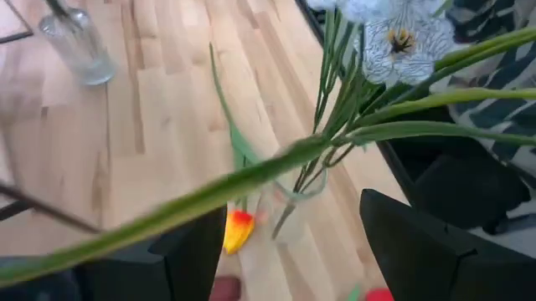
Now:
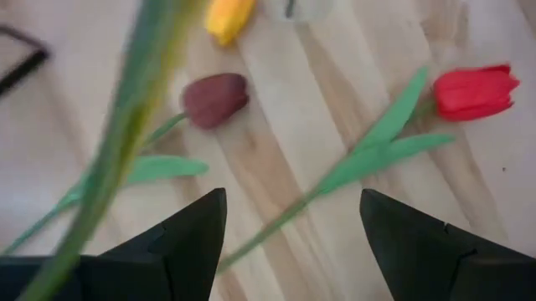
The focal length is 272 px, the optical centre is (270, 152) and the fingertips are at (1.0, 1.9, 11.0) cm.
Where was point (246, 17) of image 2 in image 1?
[246, 239]
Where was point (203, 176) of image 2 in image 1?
out of view
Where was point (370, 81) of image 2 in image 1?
[324, 289]
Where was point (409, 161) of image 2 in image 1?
out of view
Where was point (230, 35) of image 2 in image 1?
[235, 249]
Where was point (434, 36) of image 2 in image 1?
[365, 259]
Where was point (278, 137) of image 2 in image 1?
out of view
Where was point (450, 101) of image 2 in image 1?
out of view
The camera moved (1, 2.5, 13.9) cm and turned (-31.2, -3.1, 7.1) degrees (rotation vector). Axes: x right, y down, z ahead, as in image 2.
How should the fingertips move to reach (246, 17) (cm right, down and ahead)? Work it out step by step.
Match in image 1: (246, 239)
Lens distortion: small
With the camera's turn undone = (246, 239) rotated by (31.2, 3.1, -7.1) degrees = (263, 89)
Shift in y = 89 - 17 = 72 px
Pixels from centre = 89 - 152 = -63 px
Depth = (focal length * move down - pixels from centre * move ahead) / shift = (272 * 2.5 - (-63) * 13.9) / 72 = (680 - (-875.7)) / 72 = 1555.7 / 72 = 21.6 cm
Right of the camera = (x - centre x) * depth / focal length = (246 - 270) * 21.6 / 272 = -1.9 cm
Down from the camera = (y - centre y) * depth / focal length = (17 - 152) * 21.6 / 272 = -10.7 cm
From the fingertips = (right, down, depth) - fingertips = (-1.9, -10.7, 21.6) - (1.0, 1.9, 11.0) = (-2.9, -12.6, 10.6) cm
Would closing now pinch that exact spot? no
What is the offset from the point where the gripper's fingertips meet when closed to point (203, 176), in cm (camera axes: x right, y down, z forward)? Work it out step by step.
Match in image 1: out of view, so can't triangulate
Estimated depth ~ 22.3 cm
Right of the camera = (x - centre x) * depth / focal length = (203 - 270) * 22.3 / 272 = -5.5 cm
Down from the camera = (y - centre y) * depth / focal length = (176 - 152) * 22.3 / 272 = 2.0 cm
From the fingertips = (right, down, depth) - fingertips = (-5.5, 2.0, 22.3) - (1.0, 1.9, 11.0) = (-6.5, 0.1, 11.3) cm
Would closing now pinch that exact spot? no
